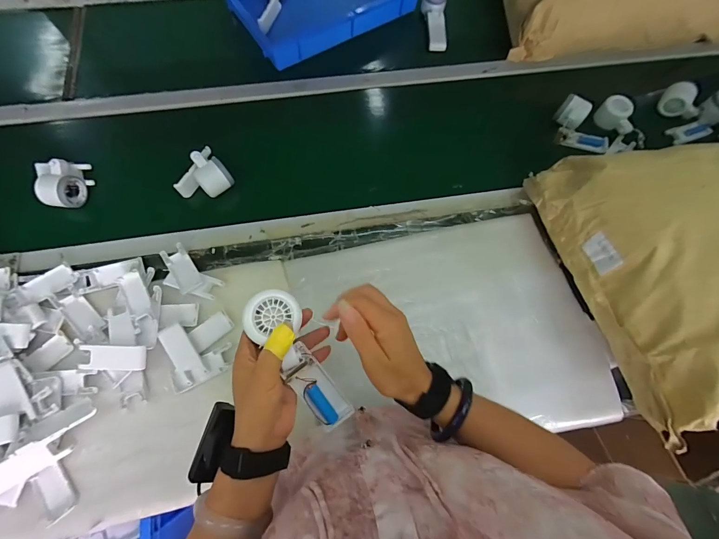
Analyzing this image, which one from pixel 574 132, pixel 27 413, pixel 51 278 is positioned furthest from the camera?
pixel 574 132

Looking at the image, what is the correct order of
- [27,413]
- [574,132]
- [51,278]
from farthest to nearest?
[574,132] > [51,278] > [27,413]

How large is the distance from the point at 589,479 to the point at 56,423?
2.264 feet

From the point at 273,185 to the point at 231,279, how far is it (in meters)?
0.34

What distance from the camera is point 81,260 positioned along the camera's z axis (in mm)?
609

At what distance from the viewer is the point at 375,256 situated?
0.63 m

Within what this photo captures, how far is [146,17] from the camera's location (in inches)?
33.22

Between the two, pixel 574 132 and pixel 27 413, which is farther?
pixel 574 132

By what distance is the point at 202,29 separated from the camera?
2.820ft

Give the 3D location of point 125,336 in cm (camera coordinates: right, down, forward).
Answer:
(-37.3, 10.6, 54.4)

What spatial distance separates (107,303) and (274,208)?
0.41 metres

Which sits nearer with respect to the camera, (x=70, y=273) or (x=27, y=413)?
(x=27, y=413)

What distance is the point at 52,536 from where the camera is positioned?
47.7 centimetres

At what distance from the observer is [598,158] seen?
55.6 centimetres

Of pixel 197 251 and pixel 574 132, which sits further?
pixel 574 132

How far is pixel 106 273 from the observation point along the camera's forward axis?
0.60 m

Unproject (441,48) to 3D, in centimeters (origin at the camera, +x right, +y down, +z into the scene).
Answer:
(19.6, -53.2, 82.0)

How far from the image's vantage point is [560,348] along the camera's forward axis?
0.62 m

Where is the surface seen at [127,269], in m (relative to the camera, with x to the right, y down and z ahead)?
(-0.404, 0.000, 0.593)

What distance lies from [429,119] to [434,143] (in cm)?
7.4

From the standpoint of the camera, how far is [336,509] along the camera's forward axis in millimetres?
265

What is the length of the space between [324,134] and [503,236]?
18.79 inches

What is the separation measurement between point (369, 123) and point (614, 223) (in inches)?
21.13
